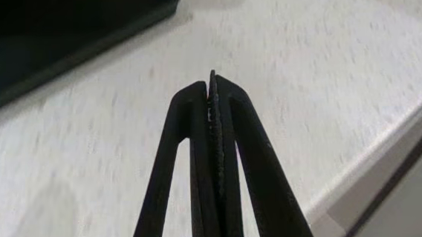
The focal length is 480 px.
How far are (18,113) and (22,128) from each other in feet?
0.039

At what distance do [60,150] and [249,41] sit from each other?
0.150 meters

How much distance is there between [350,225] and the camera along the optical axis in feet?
2.427

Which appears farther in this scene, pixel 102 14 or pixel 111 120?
pixel 102 14

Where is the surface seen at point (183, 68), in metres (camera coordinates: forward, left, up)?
(0.318, 0.020, 0.033)

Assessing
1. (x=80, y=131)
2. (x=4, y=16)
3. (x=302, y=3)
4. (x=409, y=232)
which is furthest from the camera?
(x=409, y=232)

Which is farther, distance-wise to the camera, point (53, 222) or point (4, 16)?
point (4, 16)

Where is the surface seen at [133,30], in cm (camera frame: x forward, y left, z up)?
(32.6, 5.4, 6.0)

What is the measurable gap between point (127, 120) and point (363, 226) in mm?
539

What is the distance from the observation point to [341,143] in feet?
0.963

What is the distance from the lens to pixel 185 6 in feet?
1.168

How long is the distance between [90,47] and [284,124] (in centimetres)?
13.4

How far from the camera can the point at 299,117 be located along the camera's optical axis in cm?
30.2

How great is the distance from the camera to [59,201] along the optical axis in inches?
10.05

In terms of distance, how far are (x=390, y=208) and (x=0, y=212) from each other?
21.42 inches

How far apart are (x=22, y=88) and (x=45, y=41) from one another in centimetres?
4.4

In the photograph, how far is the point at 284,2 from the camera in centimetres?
36.5

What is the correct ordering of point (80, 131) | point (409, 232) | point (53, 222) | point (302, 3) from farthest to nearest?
1. point (409, 232)
2. point (302, 3)
3. point (80, 131)
4. point (53, 222)

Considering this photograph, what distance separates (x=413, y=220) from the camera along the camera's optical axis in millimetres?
646

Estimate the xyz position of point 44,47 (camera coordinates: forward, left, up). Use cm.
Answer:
(31.2, 11.2, 4.8)

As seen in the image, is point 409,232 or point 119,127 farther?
point 409,232

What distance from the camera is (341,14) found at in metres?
0.362

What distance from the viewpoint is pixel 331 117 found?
0.999 ft
